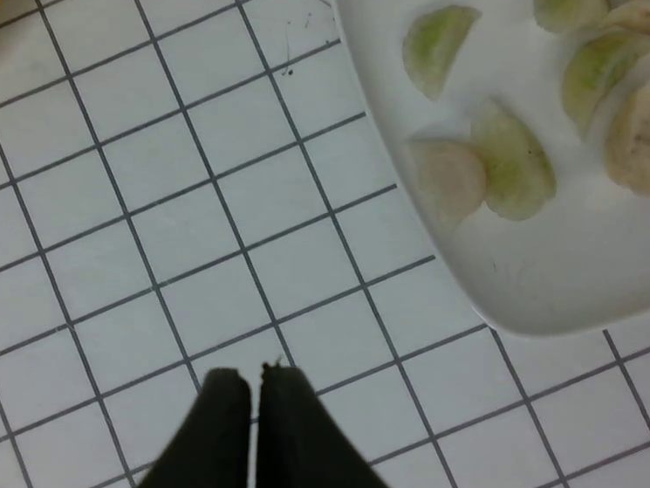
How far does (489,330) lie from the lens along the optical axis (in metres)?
0.386

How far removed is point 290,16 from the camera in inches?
15.59

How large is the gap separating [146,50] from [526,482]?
10.91 inches

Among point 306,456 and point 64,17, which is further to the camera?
point 64,17

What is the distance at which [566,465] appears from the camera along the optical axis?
15.03 inches

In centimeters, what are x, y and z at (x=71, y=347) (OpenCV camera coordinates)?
(-12.4, 5.1, 37.7)

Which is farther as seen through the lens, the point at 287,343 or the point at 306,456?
the point at 287,343

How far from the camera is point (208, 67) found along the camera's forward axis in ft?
1.286

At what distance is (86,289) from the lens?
38.0 centimetres

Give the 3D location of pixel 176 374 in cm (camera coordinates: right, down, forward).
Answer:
(-7.2, 6.3, 37.8)

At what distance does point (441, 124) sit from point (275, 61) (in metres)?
0.087

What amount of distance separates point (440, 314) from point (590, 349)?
0.070 m

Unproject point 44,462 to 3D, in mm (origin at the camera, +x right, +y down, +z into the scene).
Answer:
(-135, 106, 372)

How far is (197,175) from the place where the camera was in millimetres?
387

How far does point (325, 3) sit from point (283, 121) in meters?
0.064

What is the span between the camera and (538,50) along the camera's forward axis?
38.8 centimetres

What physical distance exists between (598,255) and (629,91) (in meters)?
0.077

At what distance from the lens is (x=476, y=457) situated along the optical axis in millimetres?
380

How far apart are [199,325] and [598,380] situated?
0.619ft

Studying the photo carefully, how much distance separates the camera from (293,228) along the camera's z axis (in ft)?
1.268
